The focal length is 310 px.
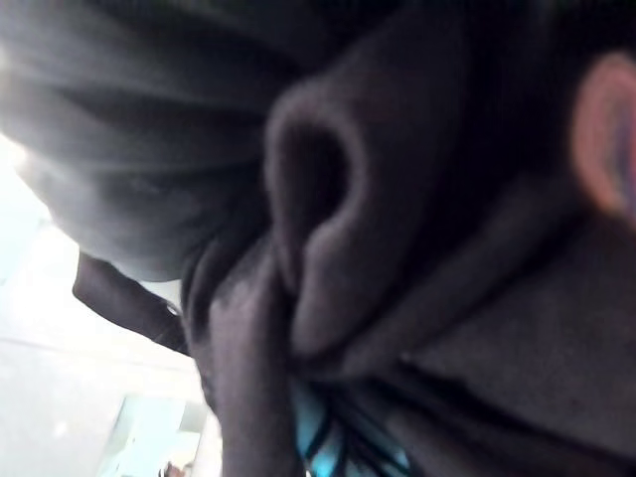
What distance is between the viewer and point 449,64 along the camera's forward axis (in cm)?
5.1

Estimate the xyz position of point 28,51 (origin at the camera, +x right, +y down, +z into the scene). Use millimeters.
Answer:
(-58, -43, 65)

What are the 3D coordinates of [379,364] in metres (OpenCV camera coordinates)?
(0.015, 0.021, 0.061)

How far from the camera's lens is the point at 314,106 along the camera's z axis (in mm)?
48

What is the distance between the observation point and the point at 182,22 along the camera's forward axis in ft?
0.156

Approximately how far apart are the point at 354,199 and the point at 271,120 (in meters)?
0.019

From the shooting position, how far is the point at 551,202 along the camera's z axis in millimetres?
55

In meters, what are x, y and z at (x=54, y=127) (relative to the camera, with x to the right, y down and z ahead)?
(-0.060, -0.030, 0.075)

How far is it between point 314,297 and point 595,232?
4.9 cm

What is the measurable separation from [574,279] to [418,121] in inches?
1.49

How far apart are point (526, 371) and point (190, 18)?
0.079m

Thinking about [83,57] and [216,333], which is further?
[216,333]

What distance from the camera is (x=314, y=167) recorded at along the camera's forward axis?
53 mm

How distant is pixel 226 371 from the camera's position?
6.3cm

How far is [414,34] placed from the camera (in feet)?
0.160

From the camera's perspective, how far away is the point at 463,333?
0.190 ft

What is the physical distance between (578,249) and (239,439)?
0.229 ft

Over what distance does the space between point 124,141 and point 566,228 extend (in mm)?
85

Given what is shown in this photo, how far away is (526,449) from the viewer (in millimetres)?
55

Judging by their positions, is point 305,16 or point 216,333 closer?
point 305,16
